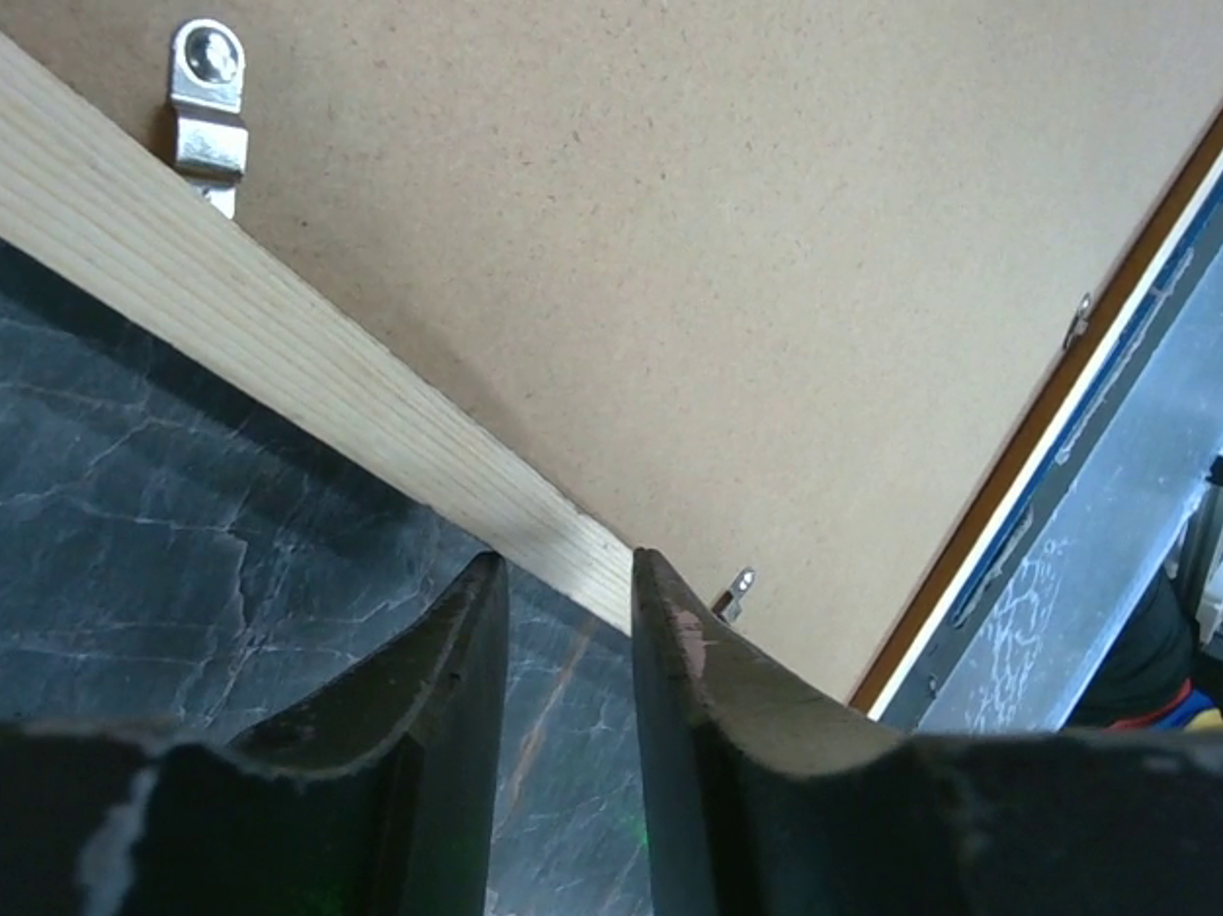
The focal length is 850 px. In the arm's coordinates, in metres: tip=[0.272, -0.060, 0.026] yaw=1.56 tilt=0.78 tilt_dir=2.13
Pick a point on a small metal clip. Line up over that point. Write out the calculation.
Small metal clip: pixel (204, 71)
Where the gripper would land: (552, 561)
Gap right in the picture ≈ -0.043 m
Gap up in the picture ≈ 0.082 m
Picture right, in the arm's axes = (cos(yaw), sin(yaw)) = (cos(1.56), sin(1.56)) = (0.011, 1.000)
Picture up, in the arm's axes = (-sin(yaw), cos(yaw)) = (-1.000, 0.011)
Move = gap right × picture right + gap up × picture up = -0.043 × (0.011, 1.000) + 0.082 × (-1.000, 0.011) = (-0.082, -0.042) m
New position = tip + move = (0.272, -0.060) + (-0.082, -0.042) = (0.190, -0.102) m
Length of the move = √((-0.082)² + (-0.042)²) = 0.092 m
Lined up before moving (within 0.02 m)? 0.092 ≥ 0.02, so no
